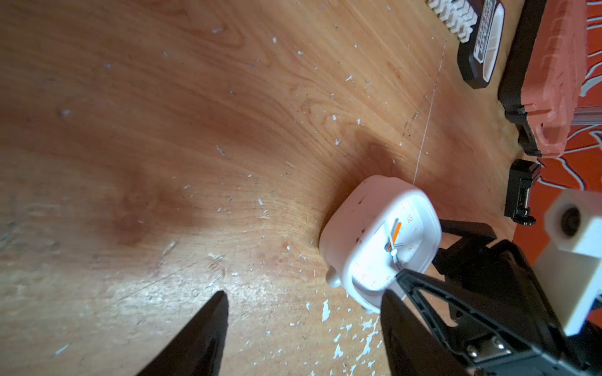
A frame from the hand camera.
Question: Relative to my gripper, is the clock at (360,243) on the left or the right?
Answer: Right.

Question: Question for the scene: gripper goes 2.7 centimeters ahead in its facing direction — is the clock still beyond it?
Answer: Yes.

